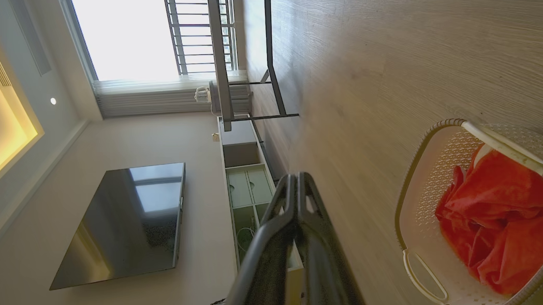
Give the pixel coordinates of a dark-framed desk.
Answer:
(221, 62)

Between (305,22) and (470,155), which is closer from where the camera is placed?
(470,155)

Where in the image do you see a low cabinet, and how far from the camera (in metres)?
(246, 186), 1.882 metres

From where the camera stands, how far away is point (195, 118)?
11.559ft

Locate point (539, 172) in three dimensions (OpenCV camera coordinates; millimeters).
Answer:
(294, 24, 250)

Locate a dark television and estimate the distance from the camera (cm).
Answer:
(129, 222), 198.5 cm

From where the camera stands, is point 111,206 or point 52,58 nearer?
point 111,206

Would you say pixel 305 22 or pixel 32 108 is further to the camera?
pixel 32 108

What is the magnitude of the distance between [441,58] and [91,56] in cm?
397.5

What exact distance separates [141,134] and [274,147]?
1.76 m

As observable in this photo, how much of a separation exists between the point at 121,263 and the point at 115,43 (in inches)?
109.98

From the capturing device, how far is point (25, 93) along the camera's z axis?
8.423ft

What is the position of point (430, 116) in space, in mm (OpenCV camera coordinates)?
(372, -85, 564)

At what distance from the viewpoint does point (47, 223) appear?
6.887 feet

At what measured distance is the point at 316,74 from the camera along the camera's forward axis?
1.23 m

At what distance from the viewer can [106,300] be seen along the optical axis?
1.61 metres

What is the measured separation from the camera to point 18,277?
173.5 centimetres

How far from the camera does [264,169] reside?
2.07 meters

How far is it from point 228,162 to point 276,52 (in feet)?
3.46

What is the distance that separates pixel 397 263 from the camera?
0.77m
